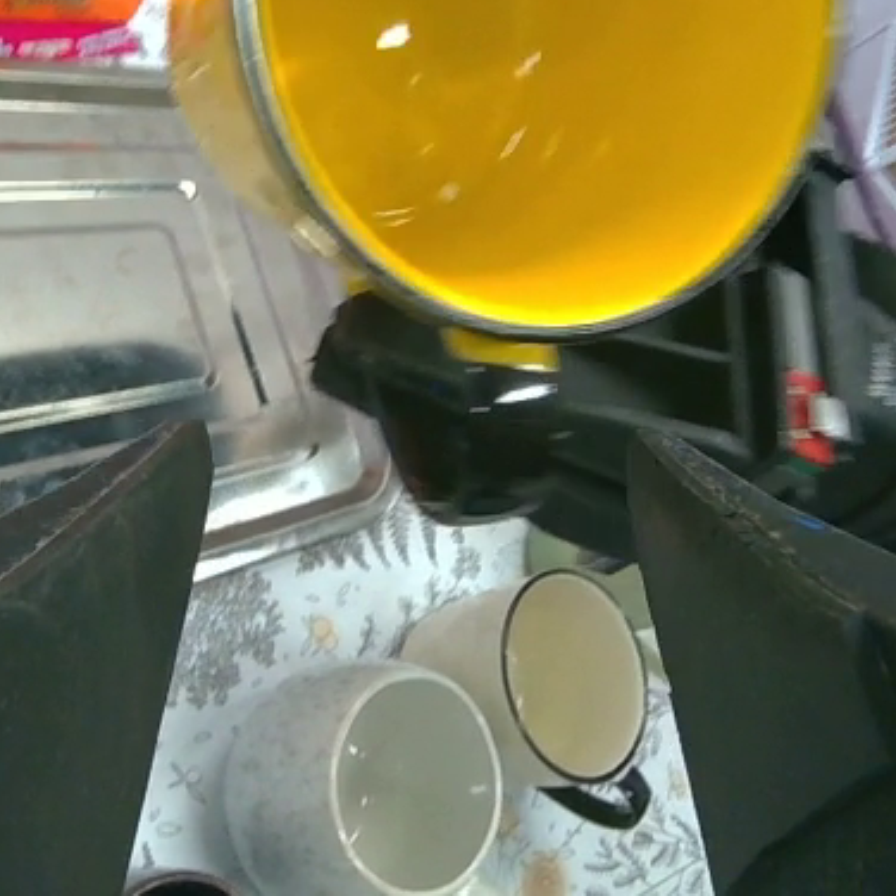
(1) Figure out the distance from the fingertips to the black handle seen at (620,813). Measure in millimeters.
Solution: 349 millimeters from the fingertips.
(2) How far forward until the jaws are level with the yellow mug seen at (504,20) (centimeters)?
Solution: Still 5.5 centimeters.
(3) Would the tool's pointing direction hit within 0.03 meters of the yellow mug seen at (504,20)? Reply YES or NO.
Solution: NO.
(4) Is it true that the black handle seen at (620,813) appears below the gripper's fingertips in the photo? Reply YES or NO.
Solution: YES.
